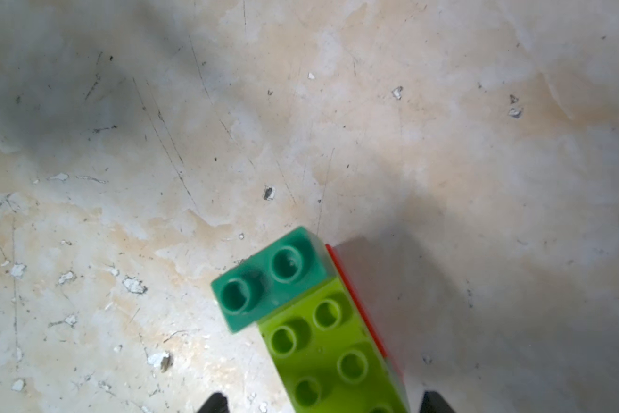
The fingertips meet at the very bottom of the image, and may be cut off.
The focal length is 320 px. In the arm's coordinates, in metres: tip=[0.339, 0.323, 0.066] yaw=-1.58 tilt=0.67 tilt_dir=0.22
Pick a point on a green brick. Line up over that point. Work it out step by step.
Green brick: at (349, 402)
Going straight down, the gripper lands at: (316, 409)
Offset right in the image ≈ 0.010 m
Offset up in the image ≈ 0.003 m
Image right, in the arm's axes = (cos(yaw), sin(yaw)) = (cos(-1.58), sin(-1.58)) = (-0.009, -1.000)
Image up, in the arm's axes = (-sin(yaw), cos(yaw)) = (1.000, -0.009)
Move = offset right × image right + offset up × image up = 0.010 × (-0.009, -1.000) + 0.003 × (1.000, -0.009) = (0.003, -0.010) m
Target = tip + move = (0.339, 0.323) + (0.003, -0.010) = (0.342, 0.313) m
Distance to move = √(0.003² + (-0.010)²) = 0.010 m
Already lined up (within 0.02 m)? 0.010 < 0.02, so yes
